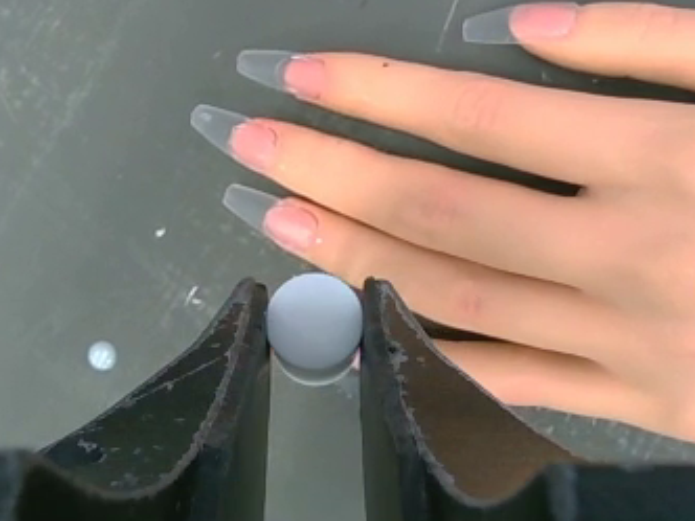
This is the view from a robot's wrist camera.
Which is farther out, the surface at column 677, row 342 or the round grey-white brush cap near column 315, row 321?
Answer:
surface at column 677, row 342
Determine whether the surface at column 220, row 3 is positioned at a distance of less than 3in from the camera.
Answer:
no
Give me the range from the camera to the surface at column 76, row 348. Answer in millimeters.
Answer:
197
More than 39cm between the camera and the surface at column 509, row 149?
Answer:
no
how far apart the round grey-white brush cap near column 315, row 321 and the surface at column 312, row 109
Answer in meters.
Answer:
0.074
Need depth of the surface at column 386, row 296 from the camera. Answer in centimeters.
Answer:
13.3
